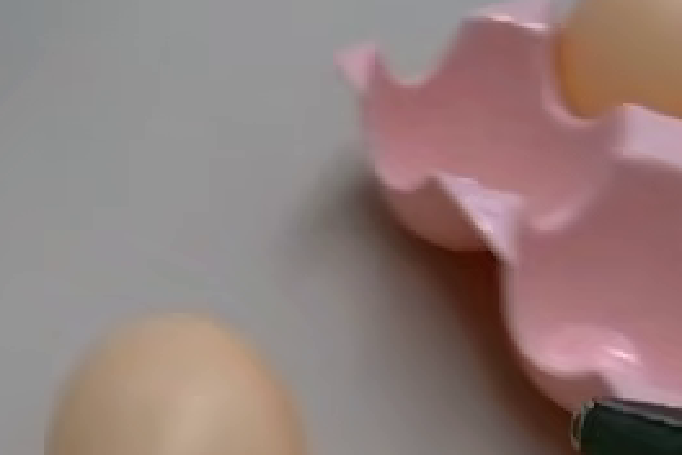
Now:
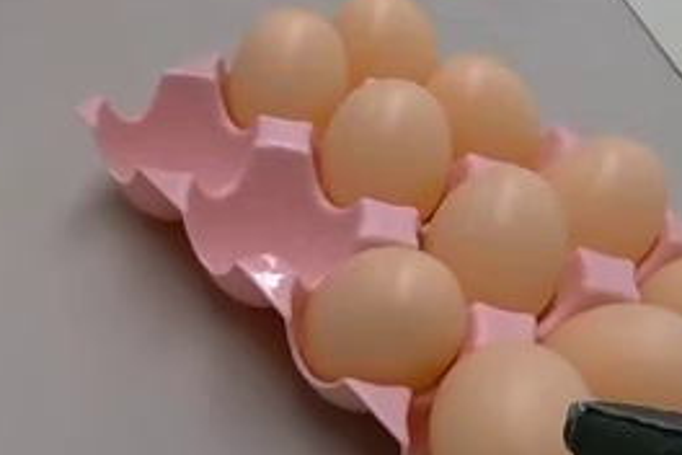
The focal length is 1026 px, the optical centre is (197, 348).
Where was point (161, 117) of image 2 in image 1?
[452, 84]
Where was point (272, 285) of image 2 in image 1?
hidden
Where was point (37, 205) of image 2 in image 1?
[249, 201]
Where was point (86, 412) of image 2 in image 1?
out of view
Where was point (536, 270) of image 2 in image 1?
out of view
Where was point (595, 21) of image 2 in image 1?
out of view
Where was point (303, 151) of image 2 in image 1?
out of view
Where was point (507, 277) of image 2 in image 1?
out of view
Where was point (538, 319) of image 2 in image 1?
out of view
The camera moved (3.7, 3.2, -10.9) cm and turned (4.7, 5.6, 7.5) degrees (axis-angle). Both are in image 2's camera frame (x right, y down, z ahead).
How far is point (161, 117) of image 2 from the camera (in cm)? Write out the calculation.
Same point in image 1: (452, 84)
Lens distortion: small
With the camera's turn undone = (452, 84) rotated by (-4.7, -5.6, -7.5) degrees = (315, 152)
Disparity in x = 315 - 161 = 154 px
Pixels from centre = 315 - 197 = 118 px
Depth = (focal length × move right - pixels from centre × move ahead) / disparity = (1026 × 3.7 - 118 × (-10.9)) / 154 = (3796.2 - (-1286.2)) / 154 = 5082.4 / 154 = 33.0 cm
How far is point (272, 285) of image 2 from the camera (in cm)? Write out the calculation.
Same point in image 1: hidden, so can't triangulate
Estimated depth ≈ 27.0 cm
